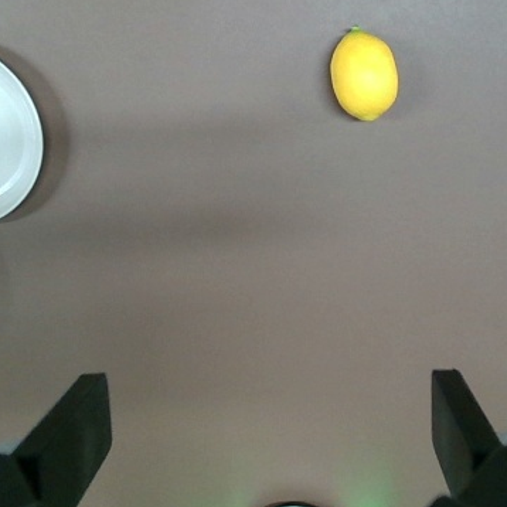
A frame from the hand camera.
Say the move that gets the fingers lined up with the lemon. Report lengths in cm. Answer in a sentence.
To center the lemon on the tool axis, the gripper moves 6.6 cm right and 12.5 cm up.
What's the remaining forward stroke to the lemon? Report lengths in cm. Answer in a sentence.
Ignoring sideways offset, the lemon is ahead of the fingertips along the approach axis by 36.3 cm.
